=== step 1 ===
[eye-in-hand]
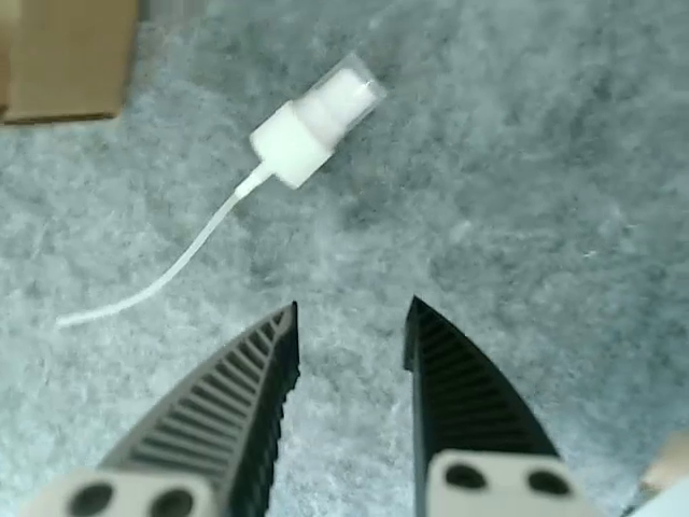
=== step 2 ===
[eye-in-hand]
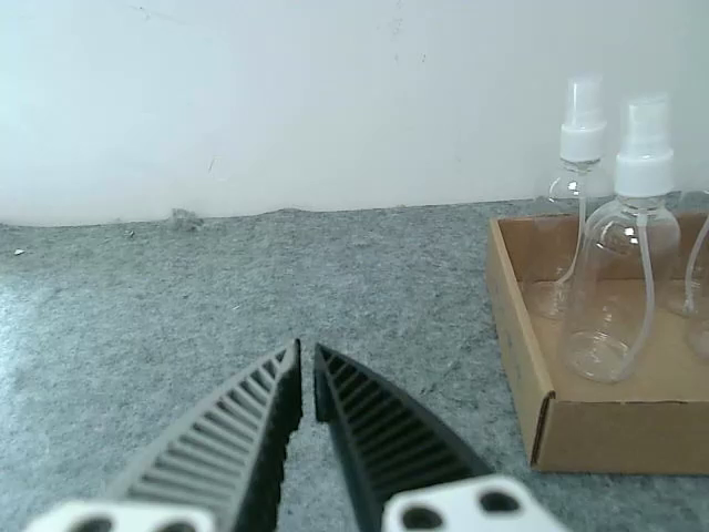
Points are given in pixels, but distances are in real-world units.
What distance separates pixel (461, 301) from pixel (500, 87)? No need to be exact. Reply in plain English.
It comes to 23 centimetres.
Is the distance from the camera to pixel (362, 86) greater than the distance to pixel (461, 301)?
yes
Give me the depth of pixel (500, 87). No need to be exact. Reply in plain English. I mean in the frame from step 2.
52 centimetres, roughly.
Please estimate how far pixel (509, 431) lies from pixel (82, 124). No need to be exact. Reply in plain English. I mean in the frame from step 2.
They're about 55 centimetres apart.
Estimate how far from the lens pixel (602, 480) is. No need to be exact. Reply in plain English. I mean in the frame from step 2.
It's about 28 centimetres away.
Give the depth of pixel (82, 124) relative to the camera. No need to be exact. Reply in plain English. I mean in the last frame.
It's about 58 centimetres away.
